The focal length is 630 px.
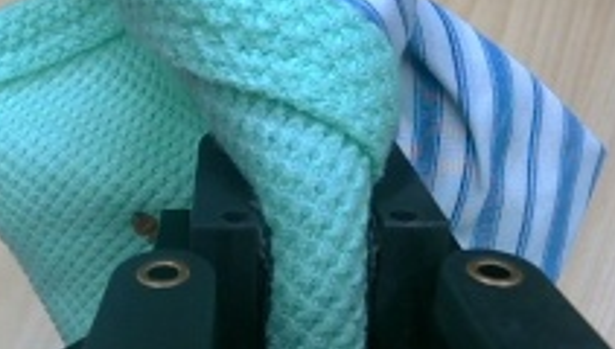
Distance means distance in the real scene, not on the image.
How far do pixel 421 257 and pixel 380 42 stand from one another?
3.0 centimetres

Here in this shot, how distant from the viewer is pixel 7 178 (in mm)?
123

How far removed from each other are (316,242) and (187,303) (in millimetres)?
20

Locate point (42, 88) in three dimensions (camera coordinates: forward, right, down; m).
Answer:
(0.130, -0.056, -0.018)

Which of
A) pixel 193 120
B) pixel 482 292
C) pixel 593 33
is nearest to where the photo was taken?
pixel 482 292

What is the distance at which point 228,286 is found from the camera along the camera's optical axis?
0.082 metres

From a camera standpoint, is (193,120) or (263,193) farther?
(193,120)

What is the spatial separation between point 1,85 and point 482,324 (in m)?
0.110

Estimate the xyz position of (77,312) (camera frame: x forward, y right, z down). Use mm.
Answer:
(129, -49, 29)

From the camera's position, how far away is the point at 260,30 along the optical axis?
83 millimetres

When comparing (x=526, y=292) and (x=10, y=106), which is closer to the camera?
(x=526, y=292)

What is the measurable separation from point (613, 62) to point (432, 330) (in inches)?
10.55

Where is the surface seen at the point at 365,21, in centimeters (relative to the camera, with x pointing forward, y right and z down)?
(8.8, 0.8, -2.1)

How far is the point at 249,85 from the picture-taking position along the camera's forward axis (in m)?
0.083

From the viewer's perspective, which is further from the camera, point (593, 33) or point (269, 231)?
point (593, 33)

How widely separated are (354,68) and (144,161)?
0.053 metres

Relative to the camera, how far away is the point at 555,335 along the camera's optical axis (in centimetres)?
6.7

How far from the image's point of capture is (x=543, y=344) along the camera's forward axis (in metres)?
0.066

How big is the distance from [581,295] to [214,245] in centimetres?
20.9

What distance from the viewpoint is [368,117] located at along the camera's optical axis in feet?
0.286

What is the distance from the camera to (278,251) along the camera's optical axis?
84mm

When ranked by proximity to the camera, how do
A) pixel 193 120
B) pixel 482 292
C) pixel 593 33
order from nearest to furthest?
pixel 482 292
pixel 193 120
pixel 593 33

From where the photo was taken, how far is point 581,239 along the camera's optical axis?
0.263 m
